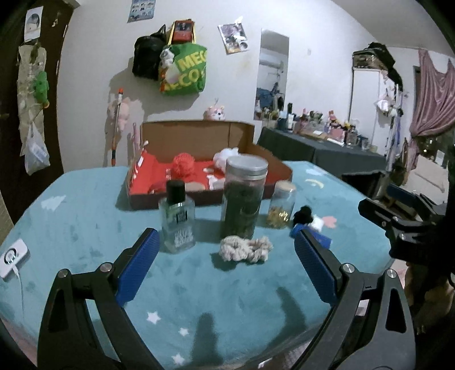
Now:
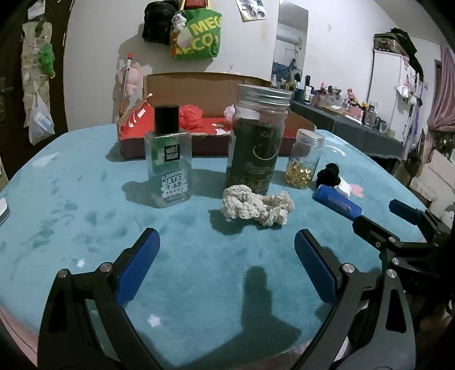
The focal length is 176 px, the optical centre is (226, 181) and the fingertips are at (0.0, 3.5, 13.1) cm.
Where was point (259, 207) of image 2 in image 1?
[246, 251]
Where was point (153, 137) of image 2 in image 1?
[166, 206]
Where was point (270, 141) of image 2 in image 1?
[253, 202]
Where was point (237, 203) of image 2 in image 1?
[231, 250]
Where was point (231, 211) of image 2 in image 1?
[227, 256]
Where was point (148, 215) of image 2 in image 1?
[165, 260]
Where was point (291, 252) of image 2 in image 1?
[272, 279]
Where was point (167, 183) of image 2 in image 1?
[179, 236]
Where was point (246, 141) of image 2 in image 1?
[234, 204]
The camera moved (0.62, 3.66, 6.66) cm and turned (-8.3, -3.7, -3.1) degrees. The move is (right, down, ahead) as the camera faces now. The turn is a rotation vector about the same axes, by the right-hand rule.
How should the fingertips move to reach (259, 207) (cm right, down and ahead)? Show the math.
Same point in image 1: (246, 251)
Lens distortion: too large to triangulate
Depth ≈ 16.0 cm
Right of the camera = (x − centre x) × depth ÷ focal length = (259 − 226) × 16.0 ÷ 176 = 3.0 cm
Down from the camera = (y − centre y) × depth ÷ focal length = (207 − 181) × 16.0 ÷ 176 = 2.4 cm
Offset = (right, down, depth) − fingertips = (3.0, 2.4, 16.0) − (0.0, 3.5, 13.1) = (3.0, -1.1, 2.9) cm
Would closing now pinch that exact spot? no
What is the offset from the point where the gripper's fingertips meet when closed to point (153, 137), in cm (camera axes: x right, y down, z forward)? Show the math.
Same point in image 1: (166, 206)
Lens distortion: too large to triangulate
Depth ≈ 14.5 cm
Right of the camera ≈ -6.5 cm
Down from the camera ≈ -4.0 cm
Offset = (right, down, depth) − fingertips = (-6.5, -4.0, 14.5) − (0.0, 3.5, 13.1) = (-6.5, -7.5, 1.4) cm
Would closing now pinch that exact spot? no
